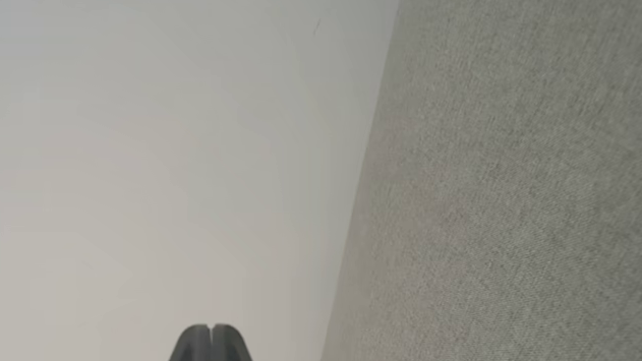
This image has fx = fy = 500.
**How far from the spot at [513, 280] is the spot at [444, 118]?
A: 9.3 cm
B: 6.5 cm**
A

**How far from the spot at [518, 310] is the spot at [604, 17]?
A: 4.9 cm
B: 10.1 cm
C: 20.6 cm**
B

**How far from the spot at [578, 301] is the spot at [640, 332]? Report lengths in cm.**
2.2 cm

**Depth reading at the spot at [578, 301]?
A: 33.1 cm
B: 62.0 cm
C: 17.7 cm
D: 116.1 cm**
C

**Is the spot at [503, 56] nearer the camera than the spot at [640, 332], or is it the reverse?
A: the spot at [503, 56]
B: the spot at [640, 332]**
B

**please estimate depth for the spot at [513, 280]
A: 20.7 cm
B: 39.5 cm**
A

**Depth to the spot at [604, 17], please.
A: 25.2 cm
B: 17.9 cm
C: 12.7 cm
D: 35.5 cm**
B

